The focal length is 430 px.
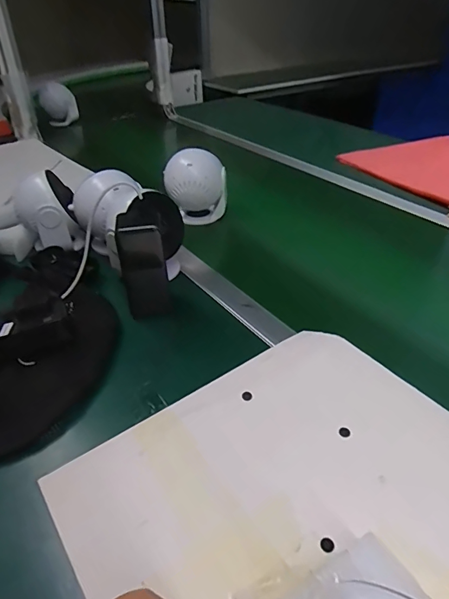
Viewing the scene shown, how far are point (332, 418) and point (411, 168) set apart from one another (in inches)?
30.06

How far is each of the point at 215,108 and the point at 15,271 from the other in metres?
1.041

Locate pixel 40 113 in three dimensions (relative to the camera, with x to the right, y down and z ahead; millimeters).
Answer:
(-587, -592, 1379)

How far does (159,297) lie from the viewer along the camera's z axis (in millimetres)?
581

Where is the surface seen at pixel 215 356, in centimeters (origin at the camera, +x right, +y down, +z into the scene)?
(-1.2, 7.7, 58.2)

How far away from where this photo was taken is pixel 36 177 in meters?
0.673

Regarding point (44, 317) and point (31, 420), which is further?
point (44, 317)

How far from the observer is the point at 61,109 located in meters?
1.419

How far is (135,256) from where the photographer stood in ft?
1.721

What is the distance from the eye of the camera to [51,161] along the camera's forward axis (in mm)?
1078

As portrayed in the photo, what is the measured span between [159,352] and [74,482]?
0.202m

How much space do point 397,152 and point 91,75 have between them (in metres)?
1.606

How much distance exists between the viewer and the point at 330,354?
487 mm

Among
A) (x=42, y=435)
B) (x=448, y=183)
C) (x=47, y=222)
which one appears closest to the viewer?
(x=42, y=435)

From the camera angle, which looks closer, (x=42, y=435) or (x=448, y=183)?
(x=42, y=435)

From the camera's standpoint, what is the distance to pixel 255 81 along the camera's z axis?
2153 millimetres

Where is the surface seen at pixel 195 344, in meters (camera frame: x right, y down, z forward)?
(-0.039, 0.061, 0.588)

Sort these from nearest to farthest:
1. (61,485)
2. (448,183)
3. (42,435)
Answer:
(61,485)
(42,435)
(448,183)

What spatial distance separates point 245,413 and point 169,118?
123.0 centimetres

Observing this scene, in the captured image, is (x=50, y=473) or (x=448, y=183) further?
(x=448, y=183)

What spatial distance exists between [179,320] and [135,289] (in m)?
0.076

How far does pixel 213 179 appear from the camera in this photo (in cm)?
74.6

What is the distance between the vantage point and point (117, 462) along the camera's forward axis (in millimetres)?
396
